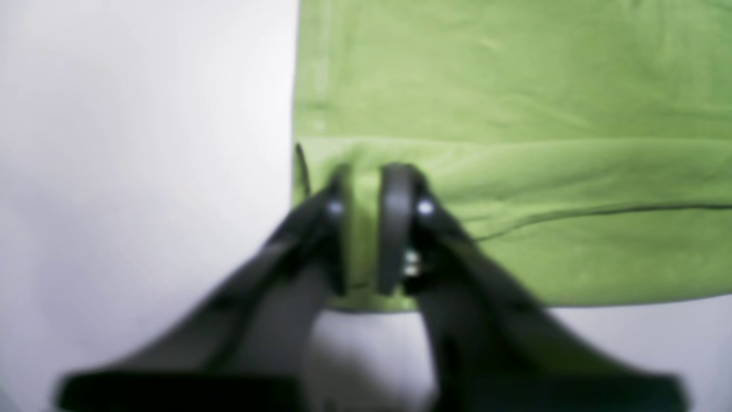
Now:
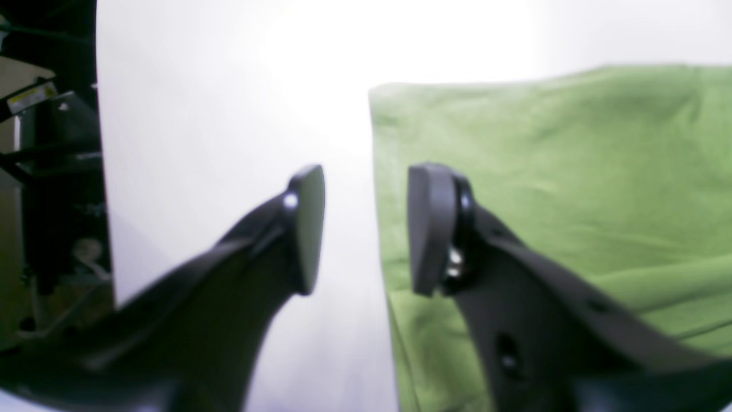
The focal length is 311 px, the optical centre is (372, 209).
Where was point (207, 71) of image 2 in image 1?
[75, 189]
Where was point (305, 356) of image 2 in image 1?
out of view
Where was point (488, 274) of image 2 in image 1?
on the gripper
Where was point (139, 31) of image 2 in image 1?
out of view
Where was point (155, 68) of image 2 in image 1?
out of view
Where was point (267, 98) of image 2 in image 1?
[171, 243]
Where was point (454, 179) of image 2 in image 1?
on the gripper
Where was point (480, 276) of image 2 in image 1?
on the gripper
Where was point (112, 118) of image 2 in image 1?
out of view
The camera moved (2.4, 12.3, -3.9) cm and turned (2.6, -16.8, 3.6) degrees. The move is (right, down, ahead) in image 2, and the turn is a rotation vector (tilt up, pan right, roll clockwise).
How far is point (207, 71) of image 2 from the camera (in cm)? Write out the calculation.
Match in image 1: (75, 189)
Lens distortion: small
Without the rotation = (75, 189) rotated by (-2.6, 16.8, -3.6) degrees = (214, 218)
Disparity in y = 218 - 71 = 147 px
Pixels from centre = 218 - 209 = 9 px
Depth = (focal length * move down - pixels from centre * move ahead) / disparity = (311 * 12.3 - 9 * (-3.9)) / 147 = (3825.3 - (-35.1)) / 147 = 3860.4 / 147 = 26.3 cm
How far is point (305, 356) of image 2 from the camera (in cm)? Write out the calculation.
Match in image 1: out of view, so can't triangulate
Estimated depth ~ 24.3 cm
